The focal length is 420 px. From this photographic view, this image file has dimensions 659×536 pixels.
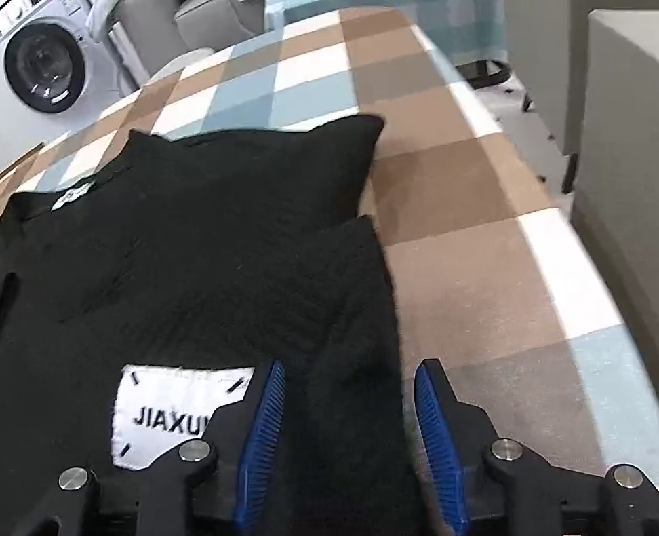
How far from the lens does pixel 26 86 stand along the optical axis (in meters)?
1.640

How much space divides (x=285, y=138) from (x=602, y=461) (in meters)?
0.261

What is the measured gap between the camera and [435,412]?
0.310 feet

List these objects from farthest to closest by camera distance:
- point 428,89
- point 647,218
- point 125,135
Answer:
point 125,135, point 428,89, point 647,218

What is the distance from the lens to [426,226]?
0.657 feet

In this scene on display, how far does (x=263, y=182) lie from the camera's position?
0.243 meters

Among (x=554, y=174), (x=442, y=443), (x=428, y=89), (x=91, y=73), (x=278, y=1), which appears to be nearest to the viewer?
(x=442, y=443)

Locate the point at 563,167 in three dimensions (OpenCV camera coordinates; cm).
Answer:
(53.5, -23.3, 82.3)

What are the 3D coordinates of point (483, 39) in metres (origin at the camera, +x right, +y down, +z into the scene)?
(0.419, -0.634, 0.966)

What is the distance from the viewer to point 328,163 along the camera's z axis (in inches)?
9.21

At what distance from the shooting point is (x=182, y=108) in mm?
412

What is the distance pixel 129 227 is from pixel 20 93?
2.261 m

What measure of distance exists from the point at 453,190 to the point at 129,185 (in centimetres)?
25.6

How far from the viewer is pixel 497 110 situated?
100.7 cm

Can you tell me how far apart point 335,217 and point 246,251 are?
5.1 centimetres

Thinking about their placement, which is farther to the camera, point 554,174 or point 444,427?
point 554,174

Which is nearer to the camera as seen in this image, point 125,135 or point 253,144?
point 253,144

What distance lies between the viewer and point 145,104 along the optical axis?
47.6 centimetres

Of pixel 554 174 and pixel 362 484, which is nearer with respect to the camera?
pixel 362 484

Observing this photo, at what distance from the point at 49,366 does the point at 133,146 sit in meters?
0.226

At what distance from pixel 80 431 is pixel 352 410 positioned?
144 mm

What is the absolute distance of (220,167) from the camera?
0.281m

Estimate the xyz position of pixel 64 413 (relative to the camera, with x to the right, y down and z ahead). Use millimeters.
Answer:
(-147, 79, 184)
